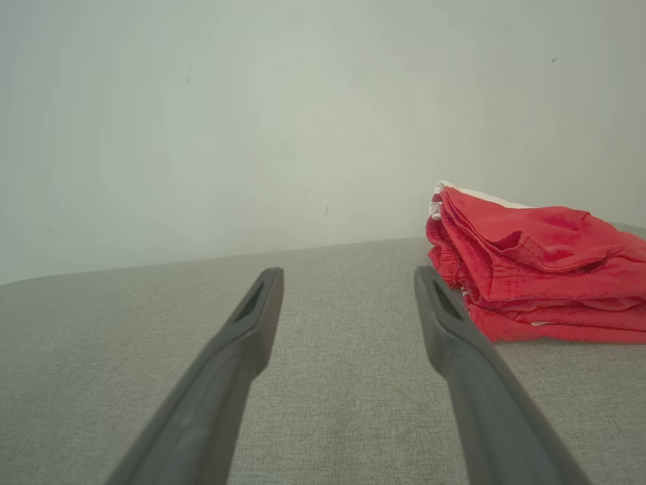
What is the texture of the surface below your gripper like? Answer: It has a fine, woven, fabric-like texture.
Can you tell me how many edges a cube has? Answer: A cube has 12 edges.
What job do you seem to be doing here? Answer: Probably folding or handling cloth
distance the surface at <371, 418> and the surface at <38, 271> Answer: 80.7 centimetres
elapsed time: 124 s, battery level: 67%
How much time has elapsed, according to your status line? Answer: The elapsed time is 124 seconds.
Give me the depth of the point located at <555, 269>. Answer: 21.2 centimetres
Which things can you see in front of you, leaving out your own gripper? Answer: Folded red fabric, a grey surface, a pale wall
